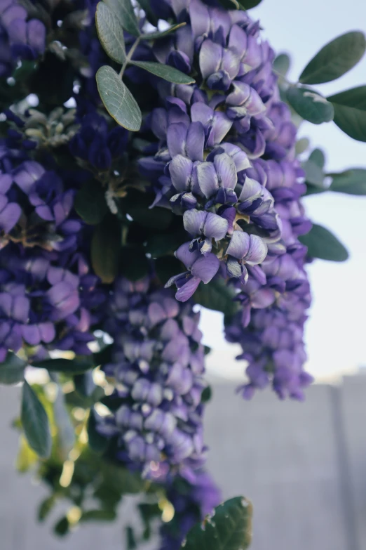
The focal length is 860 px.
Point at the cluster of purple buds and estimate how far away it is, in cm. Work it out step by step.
Pixel: (156, 378)
Endpoints: (144, 279), (164, 477)
Span in the image = √((164 − 144)² + (477 − 279)²) = 199 px
True span ≈ 10.1 cm
Distance = focal length × true span / span in the image = 860 × 10.1 / 199 = 43.6 cm
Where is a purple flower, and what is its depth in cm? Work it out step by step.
Pixel: (193, 272)
Endpoints: (177, 299), (208, 253)
Span in the image = √((208 − 177)² + (299 − 253)²) = 55 px
True span ≈ 2.2 cm
Distance = focal length × true span / span in the image = 860 × 2.2 / 55 = 34.4 cm
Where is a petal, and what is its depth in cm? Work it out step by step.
Pixel: (209, 57)
Endpoints: (207, 77), (212, 41)
Span in the image = √((212 − 207)² + (77 − 41)²) = 36 px
True span ≈ 1.5 cm
Distance = focal length × true span / span in the image = 860 × 1.5 / 36 = 35.8 cm
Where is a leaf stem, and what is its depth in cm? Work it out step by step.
Pixel: (130, 56)
Endpoints: (120, 76), (139, 36)
Span in the image = √((139 − 120)² + (76 − 36)²) = 44 px
True span ≈ 1.9 cm
Distance = focal length × true span / span in the image = 860 × 1.9 / 44 = 37.1 cm
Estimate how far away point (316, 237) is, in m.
0.480
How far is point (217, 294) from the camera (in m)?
0.439
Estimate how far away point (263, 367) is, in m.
0.477
